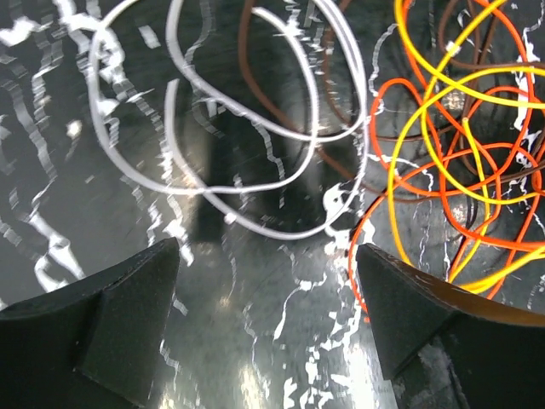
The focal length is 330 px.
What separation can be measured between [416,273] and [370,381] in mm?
138

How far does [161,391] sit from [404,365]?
17.3cm

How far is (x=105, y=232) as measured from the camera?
0.181 metres

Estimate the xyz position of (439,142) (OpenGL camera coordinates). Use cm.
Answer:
(8.4, 3.3, -16.7)

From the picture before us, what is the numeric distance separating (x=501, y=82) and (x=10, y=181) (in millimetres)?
254

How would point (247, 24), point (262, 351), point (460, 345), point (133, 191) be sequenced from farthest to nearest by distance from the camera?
point (262, 351), point (133, 191), point (247, 24), point (460, 345)

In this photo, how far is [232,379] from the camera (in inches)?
8.17

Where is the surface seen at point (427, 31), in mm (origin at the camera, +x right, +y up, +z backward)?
(72, 82, -154)

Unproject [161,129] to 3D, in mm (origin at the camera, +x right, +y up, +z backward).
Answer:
(-56, 39, -166)

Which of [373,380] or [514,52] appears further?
[373,380]

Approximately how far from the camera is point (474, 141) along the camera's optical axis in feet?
0.540

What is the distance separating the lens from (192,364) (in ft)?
0.670

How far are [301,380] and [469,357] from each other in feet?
0.535

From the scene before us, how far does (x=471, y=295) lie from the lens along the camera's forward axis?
85mm

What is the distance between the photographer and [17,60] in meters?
0.157

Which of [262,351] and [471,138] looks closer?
[471,138]

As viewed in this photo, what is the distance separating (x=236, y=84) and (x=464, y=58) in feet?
0.361

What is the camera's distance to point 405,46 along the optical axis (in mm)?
155

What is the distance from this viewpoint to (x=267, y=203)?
17.6 cm

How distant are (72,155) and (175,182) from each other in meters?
0.054

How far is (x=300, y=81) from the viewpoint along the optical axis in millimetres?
160

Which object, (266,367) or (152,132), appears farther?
(266,367)

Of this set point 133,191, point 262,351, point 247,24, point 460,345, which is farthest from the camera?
point 262,351
